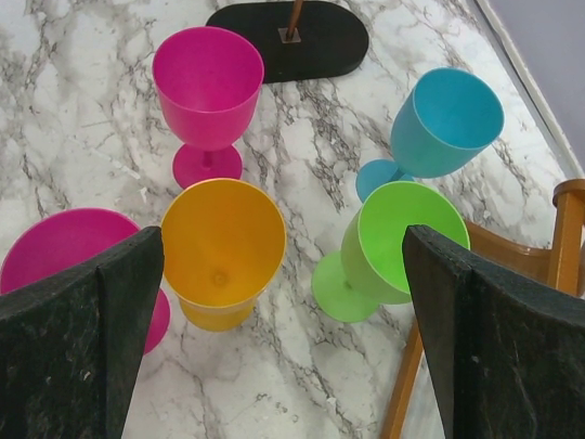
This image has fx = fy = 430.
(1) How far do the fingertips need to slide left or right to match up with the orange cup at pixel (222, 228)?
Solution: Maybe 5.3 centimeters left.
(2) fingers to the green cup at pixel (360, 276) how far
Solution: I estimate 17.2 centimeters.
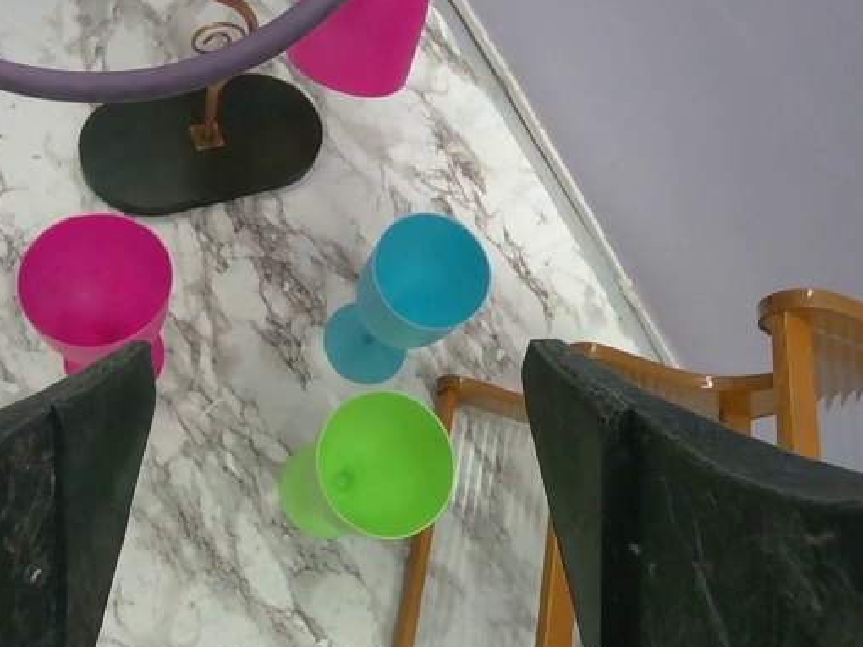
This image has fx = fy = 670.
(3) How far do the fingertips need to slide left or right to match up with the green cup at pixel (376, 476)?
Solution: Maybe 1.3 centimeters right.
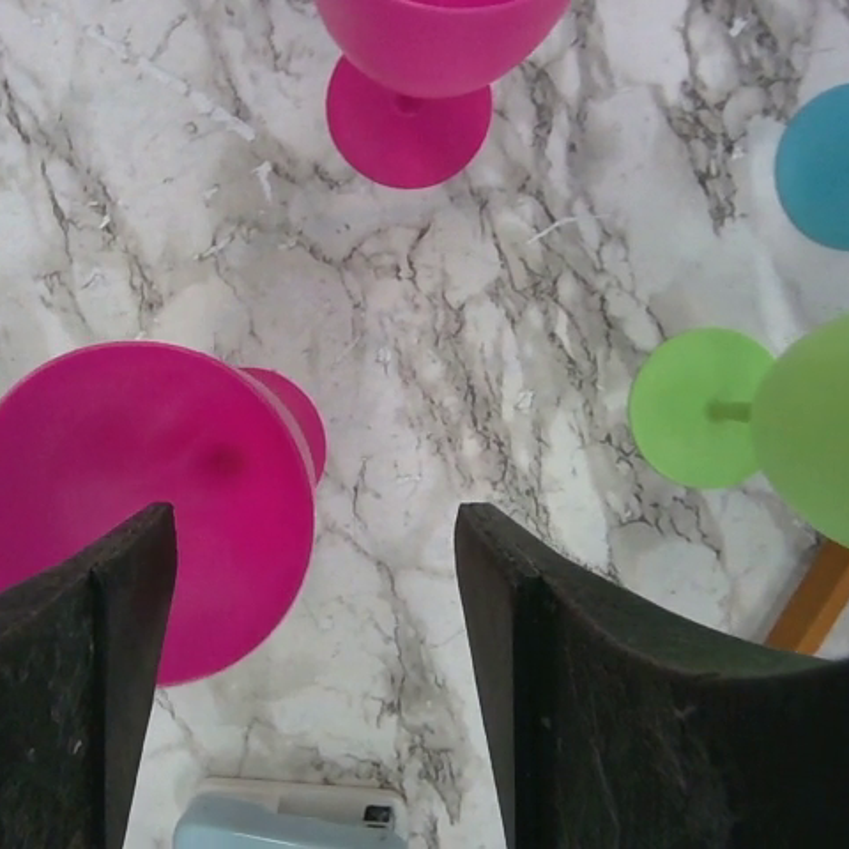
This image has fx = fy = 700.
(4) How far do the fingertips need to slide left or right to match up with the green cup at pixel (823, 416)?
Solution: Maybe 13.6 centimeters right.
